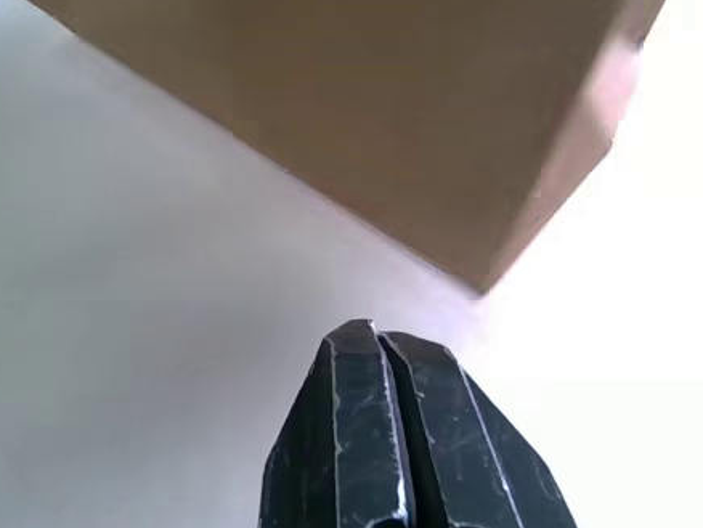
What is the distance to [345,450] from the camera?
0.06 m

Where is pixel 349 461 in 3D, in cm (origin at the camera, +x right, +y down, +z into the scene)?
(0.0, 1.9, 6.1)

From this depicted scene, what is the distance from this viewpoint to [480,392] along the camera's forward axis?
7.3cm

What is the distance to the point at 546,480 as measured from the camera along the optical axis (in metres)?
0.06

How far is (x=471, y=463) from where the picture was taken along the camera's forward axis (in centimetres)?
6.3

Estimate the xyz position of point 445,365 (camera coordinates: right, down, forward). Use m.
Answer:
(0.011, 0.012, 0.077)

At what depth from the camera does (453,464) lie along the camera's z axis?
0.06 meters

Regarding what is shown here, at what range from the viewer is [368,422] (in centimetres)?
6.6

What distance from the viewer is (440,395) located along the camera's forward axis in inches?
2.79

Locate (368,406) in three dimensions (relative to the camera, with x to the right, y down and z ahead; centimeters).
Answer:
(0.2, 1.5, 6.8)

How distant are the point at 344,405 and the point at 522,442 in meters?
0.02

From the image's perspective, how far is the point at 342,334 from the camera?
82 mm

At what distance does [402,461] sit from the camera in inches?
2.45
